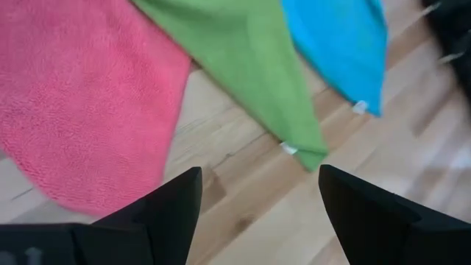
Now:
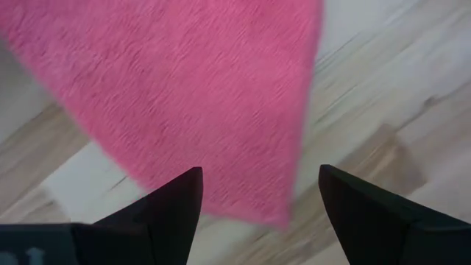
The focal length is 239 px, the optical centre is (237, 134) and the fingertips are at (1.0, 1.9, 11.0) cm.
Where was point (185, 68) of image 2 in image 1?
[97, 121]
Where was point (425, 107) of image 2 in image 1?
[226, 157]
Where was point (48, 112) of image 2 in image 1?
out of view
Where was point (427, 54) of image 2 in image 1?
[227, 133]
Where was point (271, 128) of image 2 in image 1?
[147, 161]
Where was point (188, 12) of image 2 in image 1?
[105, 90]
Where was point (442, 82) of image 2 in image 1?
[233, 147]
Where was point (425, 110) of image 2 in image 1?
[226, 159]
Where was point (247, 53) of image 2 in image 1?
[139, 118]
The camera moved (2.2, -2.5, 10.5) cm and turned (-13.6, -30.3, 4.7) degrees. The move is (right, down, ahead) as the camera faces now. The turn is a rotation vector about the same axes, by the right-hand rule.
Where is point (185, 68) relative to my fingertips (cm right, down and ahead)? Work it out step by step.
In image 1: (97, 121)
Lens distortion: small
Corrected for the turn = (97, 121) rotated by (13.6, 30.3, -4.7) degrees = (232, 73)
Disparity in x = 232 - 185 = 47 px
Pixels from centre = 232 - 237 = -5 px
Depth = (focal length * move right - pixels from centre * move ahead) / disparity = (239 * 2.2 - (-5) * 10.5) / 47 = (525.8 - (-52.5)) / 47 = 578.3 / 47 = 12.3 cm
Right of the camera = (x - centre x) * depth / focal length = (185 - 237) * 12.3 / 239 = -2.7 cm
Down from the camera = (y - centre y) * depth / focal length = (68 - 134) * 12.3 / 239 = -3.4 cm
From the fingertips = (right, down, depth) - fingertips = (-2.7, -3.4, 12.3) - (1.0, 1.9, 11.0) = (-3.7, -5.3, 1.3) cm
Is that point where the fingertips would close? no
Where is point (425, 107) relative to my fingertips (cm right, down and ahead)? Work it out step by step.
In image 1: (226, 157)
Lens distortion: small
Corrected for the turn = (226, 157) rotated by (13.6, 30.3, -4.7) degrees = (363, 93)
Disparity in x = 363 - 425 = -62 px
Pixels from centre = 363 - 237 = 126 px
Depth = (focal length * move right - pixels from centre * move ahead) / disparity = (239 * 2.2 - 126 * 10.5) / (-62) = (525.8 - 1323) / (-62) = -797.2 / (-62) = 12.9 cm
Right of the camera = (x - centre x) * depth / focal length = (425 - 237) * 12.9 / 239 = 10.1 cm
Down from the camera = (y - centre y) * depth / focal length = (107 - 134) * 12.9 / 239 = -1.5 cm
From the fingertips = (right, down, depth) - fingertips = (10.1, -1.5, 12.9) - (1.0, 1.9, 11.0) = (9.1, -3.4, 1.9) cm
Is that point where the fingertips would close? no
